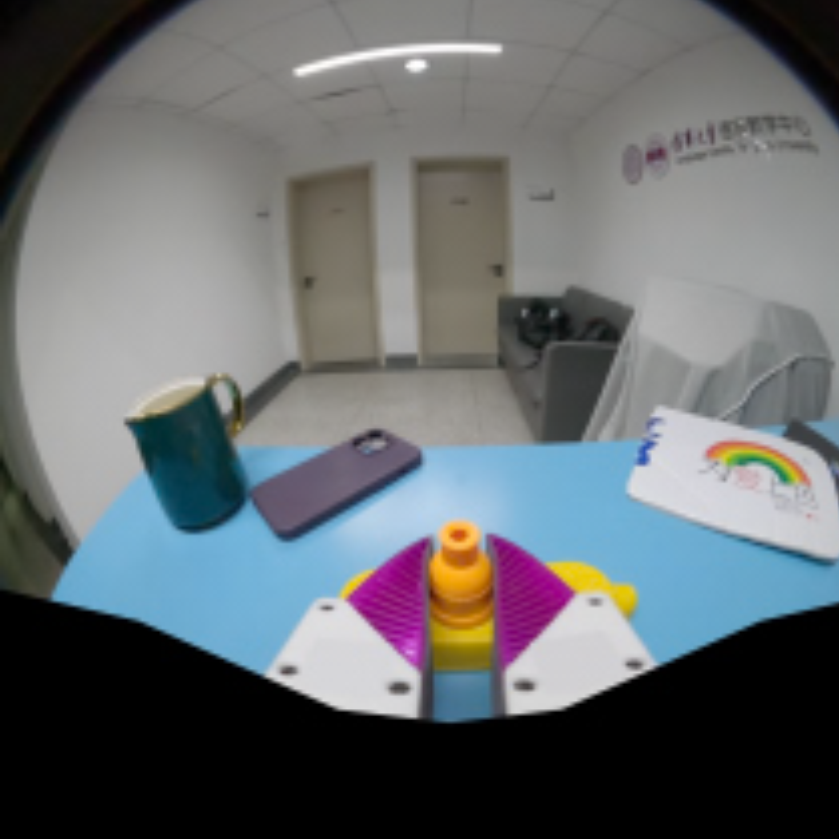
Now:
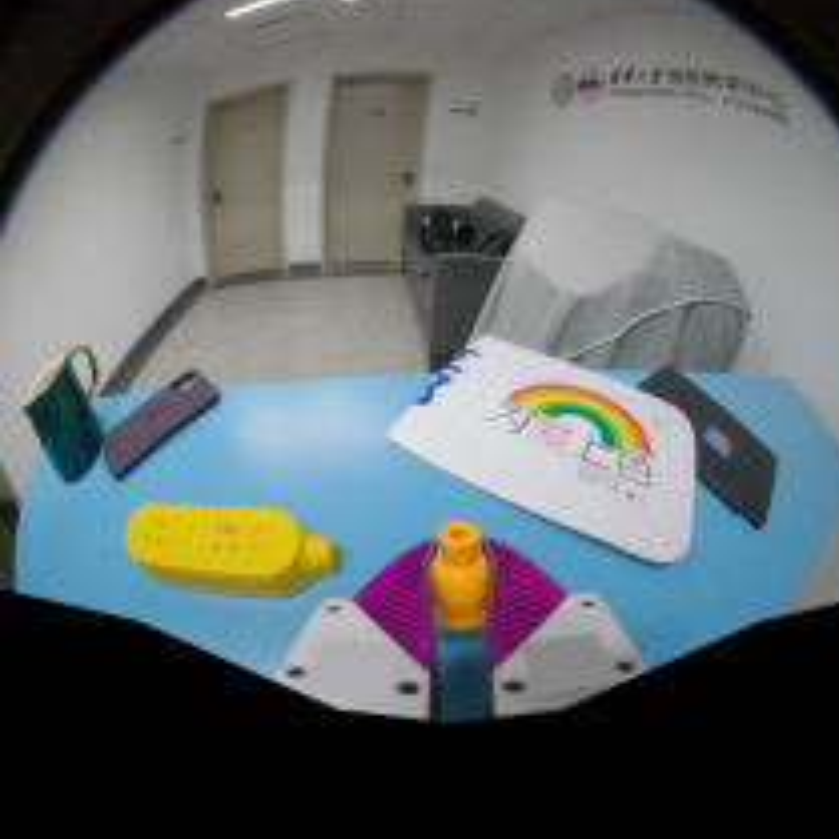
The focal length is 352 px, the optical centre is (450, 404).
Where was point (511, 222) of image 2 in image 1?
[607, 310]
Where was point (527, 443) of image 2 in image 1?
[733, 488]
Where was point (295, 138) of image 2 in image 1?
[384, 226]
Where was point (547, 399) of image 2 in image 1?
[733, 453]
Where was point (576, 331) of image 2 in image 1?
[708, 402]
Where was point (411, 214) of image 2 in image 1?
[506, 307]
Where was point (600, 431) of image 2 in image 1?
[776, 473]
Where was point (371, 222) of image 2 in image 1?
[466, 315]
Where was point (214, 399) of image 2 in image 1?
[418, 459]
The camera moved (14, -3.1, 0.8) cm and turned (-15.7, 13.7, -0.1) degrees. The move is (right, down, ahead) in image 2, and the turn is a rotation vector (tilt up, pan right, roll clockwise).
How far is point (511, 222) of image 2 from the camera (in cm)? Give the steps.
In image 1: (607, 310)
Lens distortion: too large to triangulate
Estimated depth ≈ 213.6 cm
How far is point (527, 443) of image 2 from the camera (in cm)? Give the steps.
In image 1: (733, 488)
Lens distortion: too large to triangulate
Estimated depth ≈ 31.3 cm
